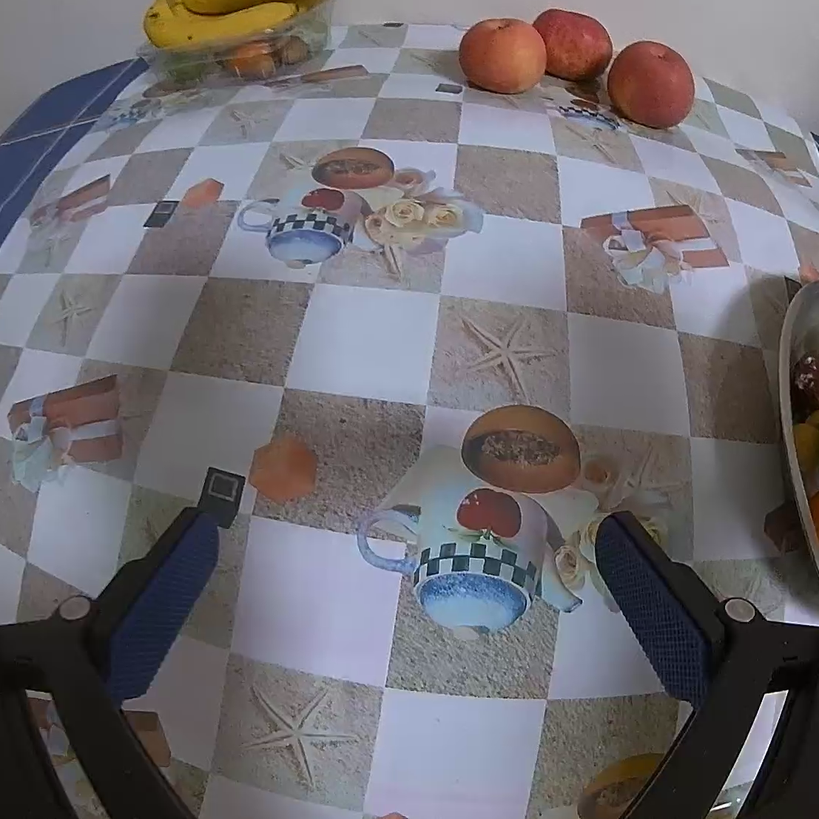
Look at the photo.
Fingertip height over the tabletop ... 5 cm
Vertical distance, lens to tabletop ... 19 cm
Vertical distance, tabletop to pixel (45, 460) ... 0 cm
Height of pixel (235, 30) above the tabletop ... 6 cm
